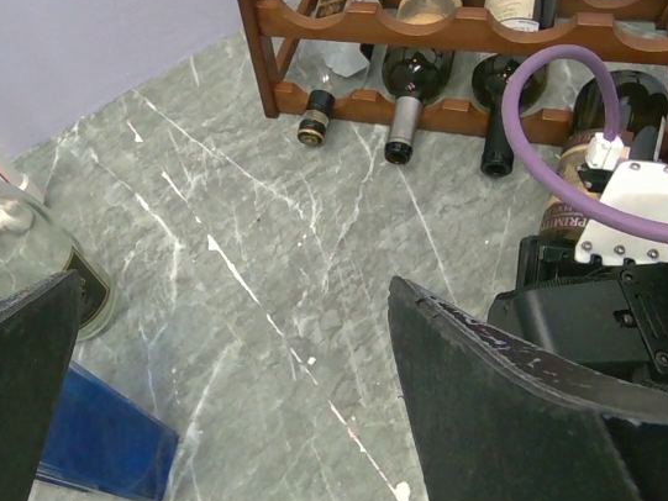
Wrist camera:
you're the gripper. is the blue container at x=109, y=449 less than 20 inches from your fingertips?
yes
